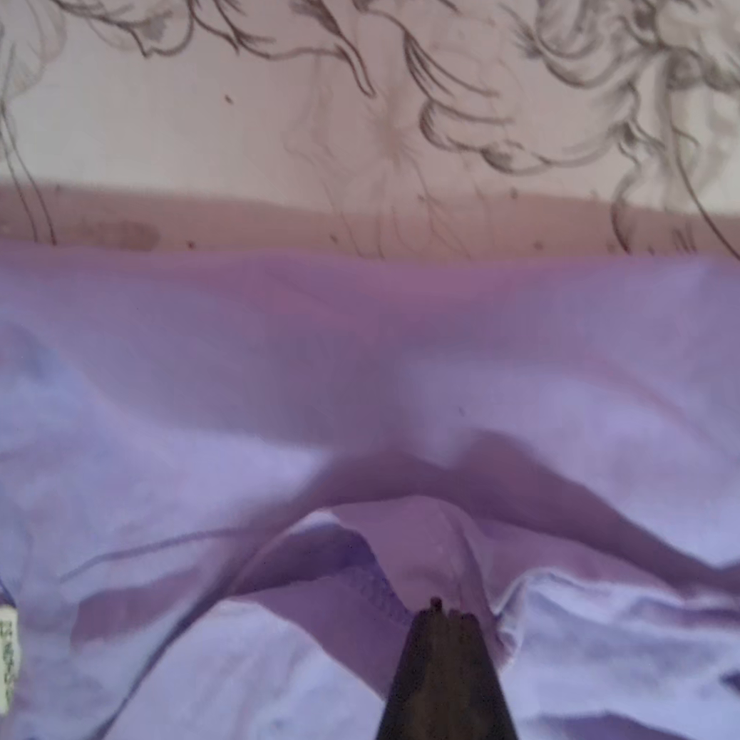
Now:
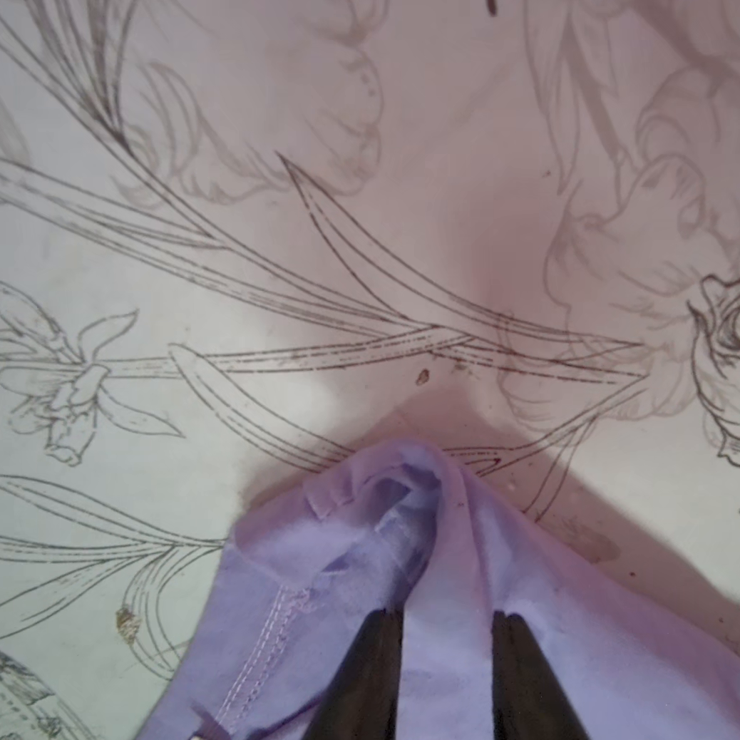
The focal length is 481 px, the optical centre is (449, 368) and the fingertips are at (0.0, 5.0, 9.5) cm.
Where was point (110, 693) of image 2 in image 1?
out of view
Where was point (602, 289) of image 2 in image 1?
out of view
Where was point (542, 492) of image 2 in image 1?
[32, 214]
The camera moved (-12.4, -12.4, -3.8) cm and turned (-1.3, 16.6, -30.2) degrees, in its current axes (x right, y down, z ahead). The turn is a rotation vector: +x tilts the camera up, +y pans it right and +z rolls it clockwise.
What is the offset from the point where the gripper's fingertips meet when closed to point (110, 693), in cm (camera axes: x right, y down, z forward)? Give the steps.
Same point in image 1: out of view, so can't triangulate
Depth ≈ 13.4 cm
Right of the camera ≈ -9.4 cm
Down from the camera ≈ 8.5 cm
From the fingertips = (right, down, depth) - fingertips = (-9.4, 8.5, 13.4) - (0.0, 5.0, 9.5) = (-9.4, 3.5, 3.9) cm
Between the fingers? no
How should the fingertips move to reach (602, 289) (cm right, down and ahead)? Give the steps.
Same point in image 1: out of view, so can't triangulate
Depth ≈ 10.9 cm
Right of the camera = (x - centre x) * depth / focal length = (602 - 449) * 10.9 / 481 = 3.5 cm
Down from the camera = (y - centre y) * depth / focal length = (289 - 368) * 10.9 / 481 = -1.8 cm
From the fingertips = (right, down, depth) - fingertips = (3.5, -1.8, 10.9) - (0.0, 5.0, 9.5) = (3.5, -6.8, 1.4) cm
Between the fingers? no
